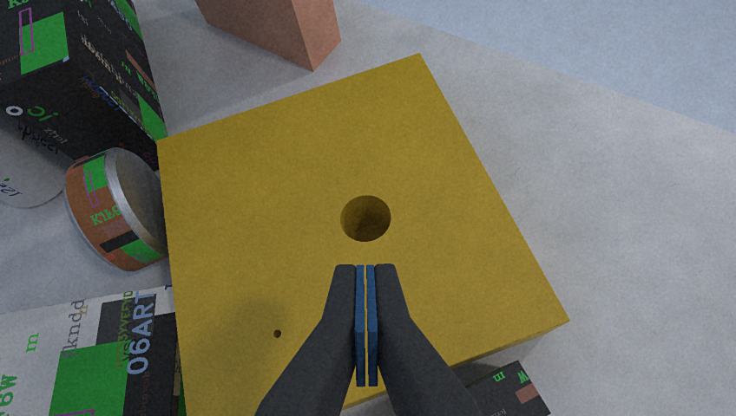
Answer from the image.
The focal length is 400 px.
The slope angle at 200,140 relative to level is 0°.
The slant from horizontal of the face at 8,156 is 90°.
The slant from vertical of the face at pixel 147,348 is 90°.
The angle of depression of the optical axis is 64°.
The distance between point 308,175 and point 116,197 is 12 cm.
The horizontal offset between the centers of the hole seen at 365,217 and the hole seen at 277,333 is 9 cm.
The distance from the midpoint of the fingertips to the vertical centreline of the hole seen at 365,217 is 7 cm.
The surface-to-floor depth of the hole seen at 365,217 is 5 cm.
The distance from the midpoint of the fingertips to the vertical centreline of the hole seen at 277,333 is 6 cm.
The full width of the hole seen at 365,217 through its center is 3 cm.
